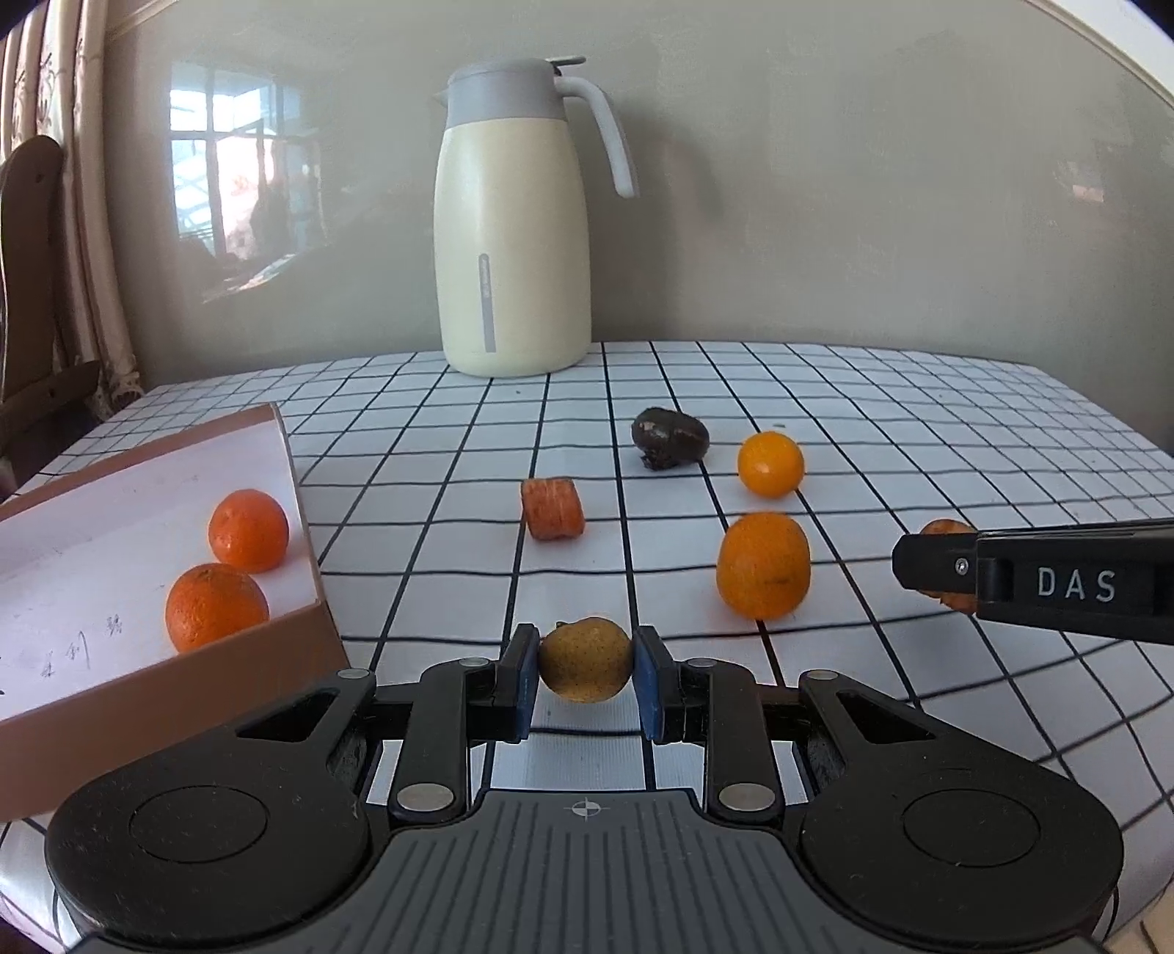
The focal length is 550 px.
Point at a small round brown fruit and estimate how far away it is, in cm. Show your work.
Pixel: (585, 660)
Edges: (585, 618), (585, 702)
Size in the image = 702 - 618 = 84 px
True size ≈ 2.2 cm
Depth = focal length * true size / size in the image = 550 * 2.2 / 84 = 14.4 cm
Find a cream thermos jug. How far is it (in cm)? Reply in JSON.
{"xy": [511, 207], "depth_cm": 37.2}
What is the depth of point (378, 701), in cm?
8.9
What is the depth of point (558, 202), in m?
0.384
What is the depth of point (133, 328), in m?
0.527
